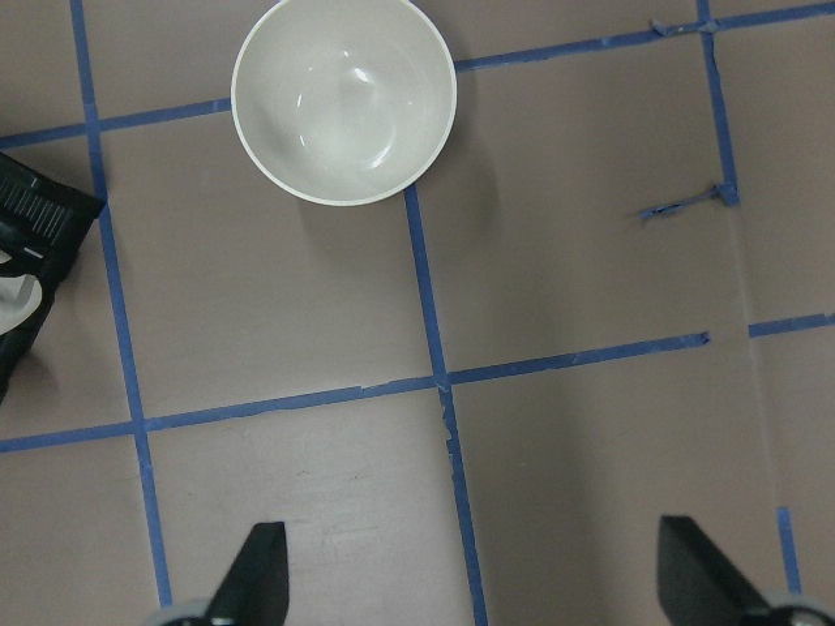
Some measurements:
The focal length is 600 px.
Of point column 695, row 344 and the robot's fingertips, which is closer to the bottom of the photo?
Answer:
The robot's fingertips.
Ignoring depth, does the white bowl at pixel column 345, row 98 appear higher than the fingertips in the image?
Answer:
Yes.
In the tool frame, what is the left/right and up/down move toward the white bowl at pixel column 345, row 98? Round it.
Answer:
7 cm to the left, 19 cm up.
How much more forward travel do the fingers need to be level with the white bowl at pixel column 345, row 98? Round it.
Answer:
About 32 cm.
